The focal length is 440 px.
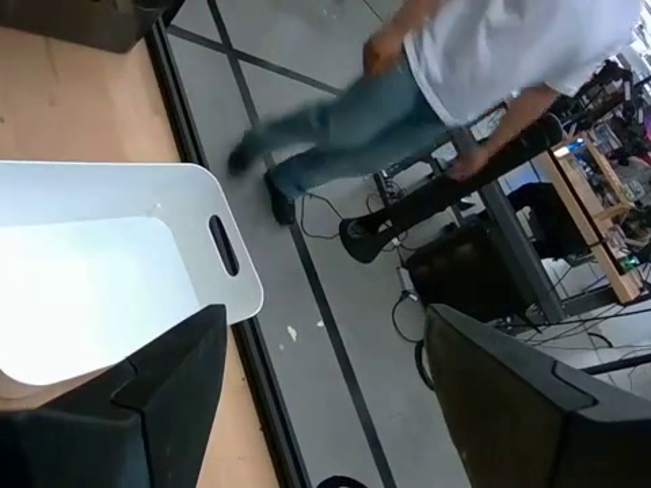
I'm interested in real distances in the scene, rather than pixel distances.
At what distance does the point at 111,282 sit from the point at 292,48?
8.631 feet

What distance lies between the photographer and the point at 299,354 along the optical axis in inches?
63.84

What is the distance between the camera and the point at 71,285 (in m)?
0.322

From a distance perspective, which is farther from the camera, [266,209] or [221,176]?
[266,209]

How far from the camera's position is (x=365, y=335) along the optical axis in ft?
6.415

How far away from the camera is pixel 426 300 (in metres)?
2.366

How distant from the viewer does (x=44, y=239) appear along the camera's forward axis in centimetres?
32.1

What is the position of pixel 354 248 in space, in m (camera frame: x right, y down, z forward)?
(0.132, 0.023, 2.123)

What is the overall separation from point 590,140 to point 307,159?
5.904 feet

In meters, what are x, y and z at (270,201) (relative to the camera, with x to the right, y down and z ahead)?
(-0.240, -0.183, 1.879)

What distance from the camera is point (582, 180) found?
2.352m

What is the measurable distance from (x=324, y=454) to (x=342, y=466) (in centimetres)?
8.9

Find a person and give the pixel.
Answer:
(418, 82)

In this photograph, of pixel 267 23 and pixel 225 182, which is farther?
pixel 267 23

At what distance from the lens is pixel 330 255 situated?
2018 mm

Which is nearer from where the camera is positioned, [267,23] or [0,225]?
[0,225]

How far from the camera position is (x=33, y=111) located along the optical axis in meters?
0.363

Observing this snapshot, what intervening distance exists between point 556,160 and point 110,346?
2356 mm
